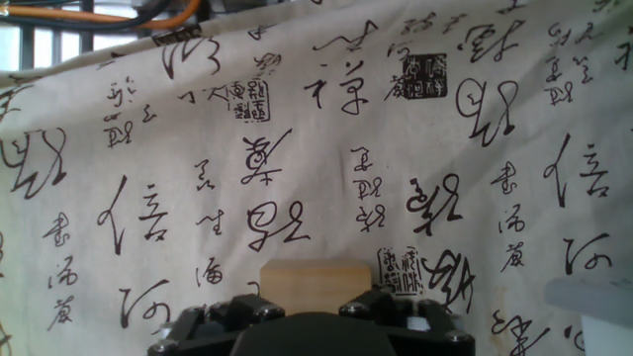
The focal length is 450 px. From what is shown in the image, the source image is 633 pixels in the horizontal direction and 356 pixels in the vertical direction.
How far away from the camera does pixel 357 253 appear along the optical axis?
0.294 m

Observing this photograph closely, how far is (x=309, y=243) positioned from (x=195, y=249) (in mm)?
74

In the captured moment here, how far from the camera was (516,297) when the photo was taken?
0.295 meters

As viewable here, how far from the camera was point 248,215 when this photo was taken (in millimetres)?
294

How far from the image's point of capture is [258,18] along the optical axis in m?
0.302

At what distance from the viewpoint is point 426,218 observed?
293 mm

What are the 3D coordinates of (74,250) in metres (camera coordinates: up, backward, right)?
(-0.050, -0.291, -0.158)

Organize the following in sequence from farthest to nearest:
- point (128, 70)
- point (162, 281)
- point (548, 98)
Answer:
point (548, 98) → point (162, 281) → point (128, 70)

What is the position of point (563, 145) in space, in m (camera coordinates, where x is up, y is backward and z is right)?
(0.019, -0.307, 0.167)

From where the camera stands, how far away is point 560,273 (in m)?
0.299

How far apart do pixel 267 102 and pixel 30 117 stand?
13.9 centimetres

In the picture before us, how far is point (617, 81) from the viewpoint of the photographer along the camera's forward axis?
313mm

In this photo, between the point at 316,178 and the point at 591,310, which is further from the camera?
the point at 316,178

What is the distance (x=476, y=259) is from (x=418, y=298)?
46mm

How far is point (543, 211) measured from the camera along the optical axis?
0.303 m

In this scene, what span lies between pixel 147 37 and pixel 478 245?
0.264m

